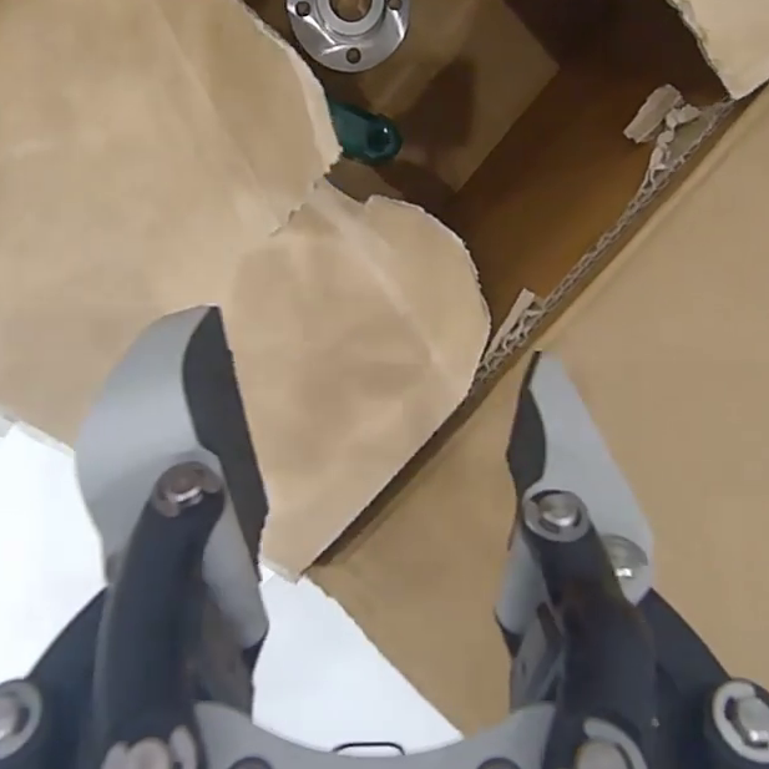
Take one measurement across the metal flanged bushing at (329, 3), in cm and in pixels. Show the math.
Physical size ≈ 5.6 cm
Edges: (286, 3), (409, 3)
Size in pixels = 409 - 286 = 123 px
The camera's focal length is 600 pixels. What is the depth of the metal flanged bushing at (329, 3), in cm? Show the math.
Depth = focal length × physical size / size in pixels = 600 × 5.6 / 123 = 27.3 cm
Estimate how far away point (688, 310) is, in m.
0.158
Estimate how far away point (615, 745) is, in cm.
6.0
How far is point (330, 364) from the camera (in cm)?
15.9
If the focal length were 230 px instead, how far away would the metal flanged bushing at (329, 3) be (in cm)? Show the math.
Depth = focal length × physical size / size in pixels = 230 × 5.6 / 123 = 10.5 cm
